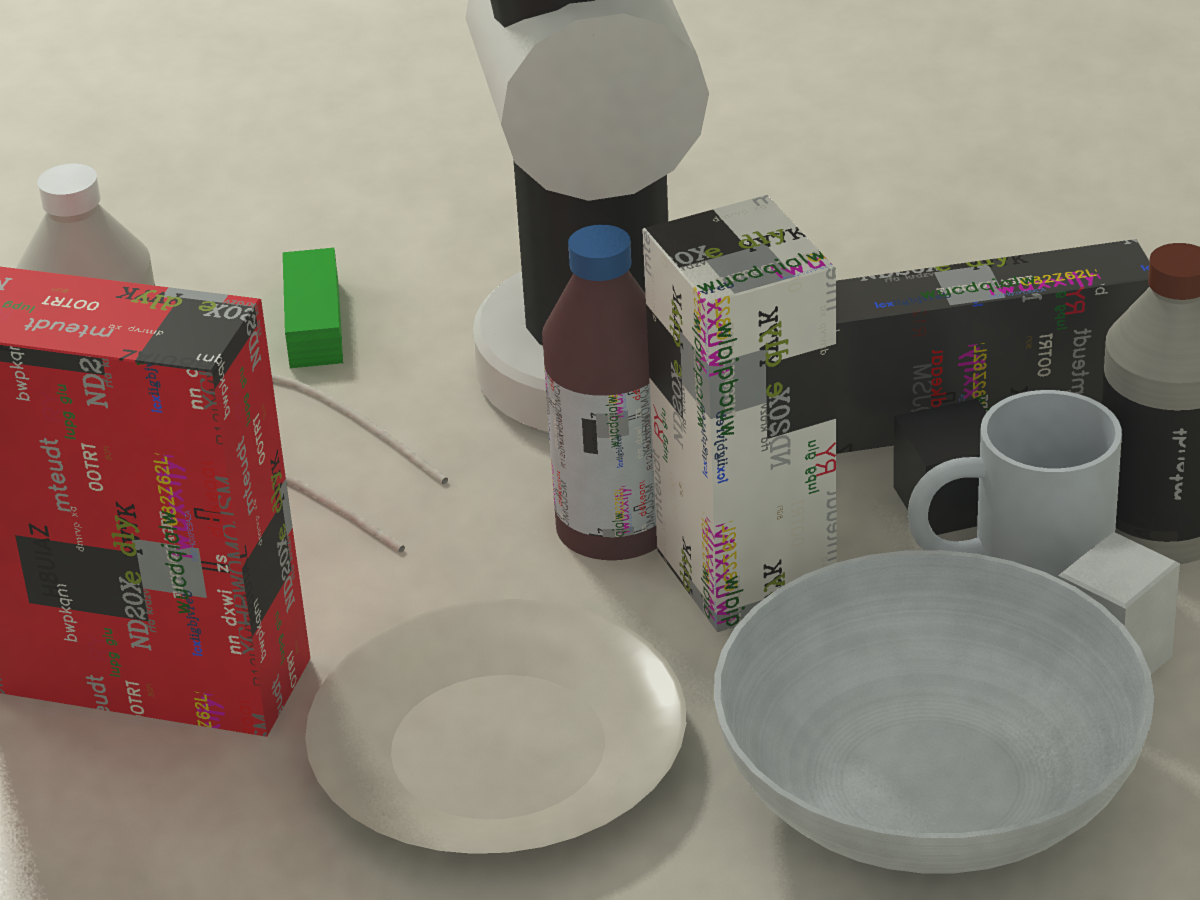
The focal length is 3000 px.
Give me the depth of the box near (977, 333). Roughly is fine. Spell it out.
one hundred fifty-six centimetres

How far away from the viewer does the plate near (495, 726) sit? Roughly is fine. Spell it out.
one hundred forty-two centimetres

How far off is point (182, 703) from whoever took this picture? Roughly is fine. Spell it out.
one hundred forty-three centimetres

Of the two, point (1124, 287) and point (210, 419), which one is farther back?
point (1124, 287)

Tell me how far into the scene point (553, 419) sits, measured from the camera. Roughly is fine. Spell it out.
one hundred forty-nine centimetres

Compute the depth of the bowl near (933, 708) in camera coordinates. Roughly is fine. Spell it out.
one hundred forty-one centimetres

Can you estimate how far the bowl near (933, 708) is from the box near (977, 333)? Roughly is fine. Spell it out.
twenty-four centimetres

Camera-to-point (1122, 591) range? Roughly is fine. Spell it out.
one hundred thirty-nine centimetres

